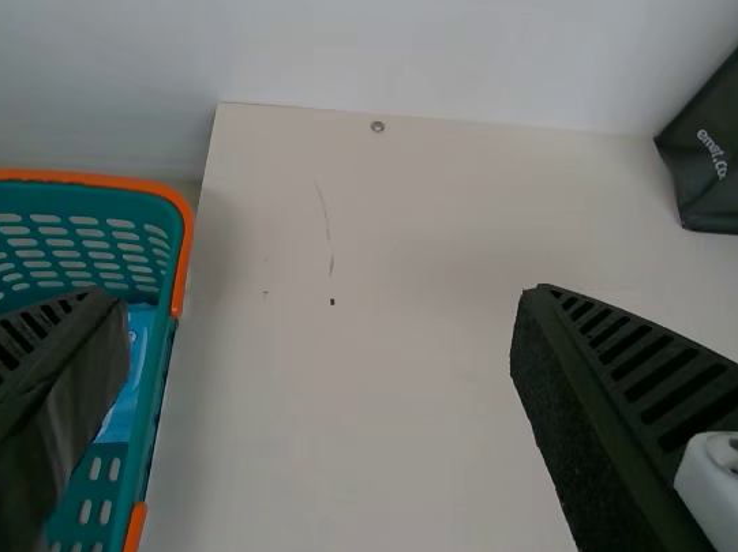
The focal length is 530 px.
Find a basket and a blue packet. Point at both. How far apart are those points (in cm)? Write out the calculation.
Basket: at (12, 240), depth: about 50.2 cm
Blue packet: at (119, 424), depth: about 49.8 cm
Difference in the image plane: about 20.2 cm
Depth difference = 50.2 - 49.8 = 0.4 cm
Total distance = sqrt(difference in the image plane^2 + depth difference^2) = sqrt(20.2^2 + 0.4^2) = 20.2 cm
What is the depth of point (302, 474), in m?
0.390
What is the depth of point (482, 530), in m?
0.382
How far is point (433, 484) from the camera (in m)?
0.395
